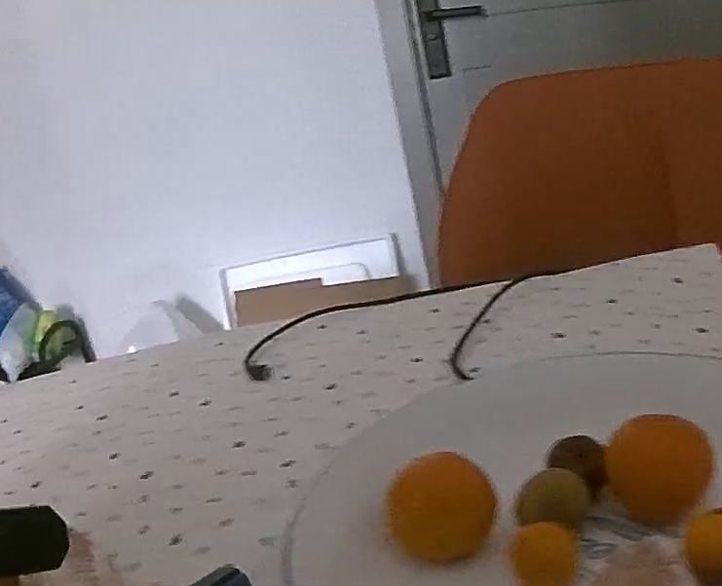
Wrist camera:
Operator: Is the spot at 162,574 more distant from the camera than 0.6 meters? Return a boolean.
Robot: false
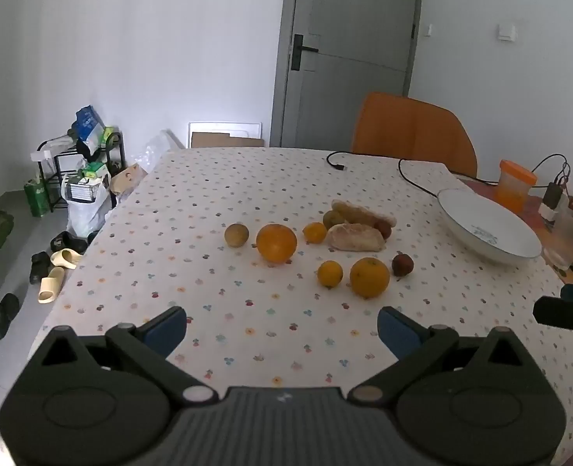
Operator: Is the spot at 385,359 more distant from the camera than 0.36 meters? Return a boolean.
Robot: false
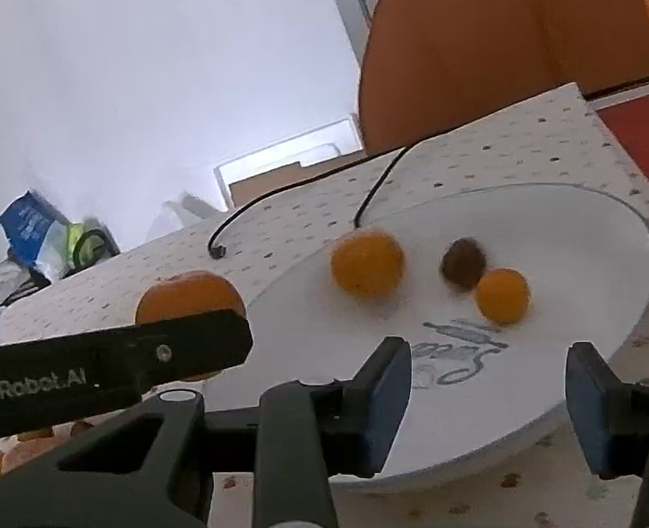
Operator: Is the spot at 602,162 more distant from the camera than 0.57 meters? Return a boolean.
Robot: false
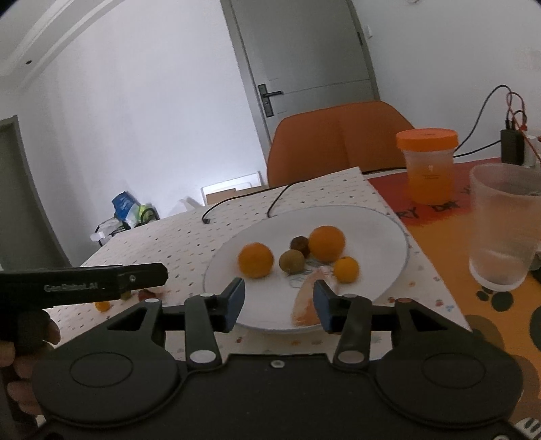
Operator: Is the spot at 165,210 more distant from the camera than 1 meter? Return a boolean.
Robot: true
